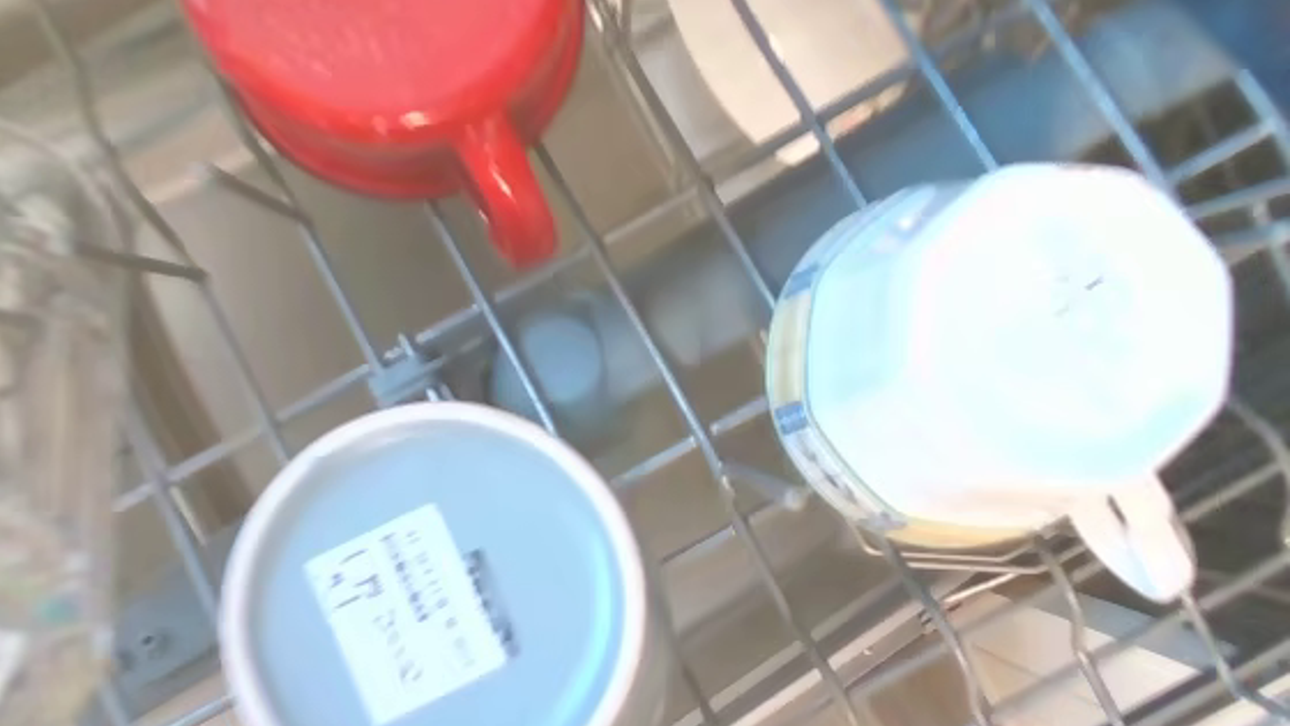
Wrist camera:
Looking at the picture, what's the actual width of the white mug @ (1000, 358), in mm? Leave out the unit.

102

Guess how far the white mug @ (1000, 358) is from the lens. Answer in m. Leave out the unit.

0.258

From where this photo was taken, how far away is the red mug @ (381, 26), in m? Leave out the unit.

0.279

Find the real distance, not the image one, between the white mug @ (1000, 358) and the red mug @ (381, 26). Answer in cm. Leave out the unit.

13.8

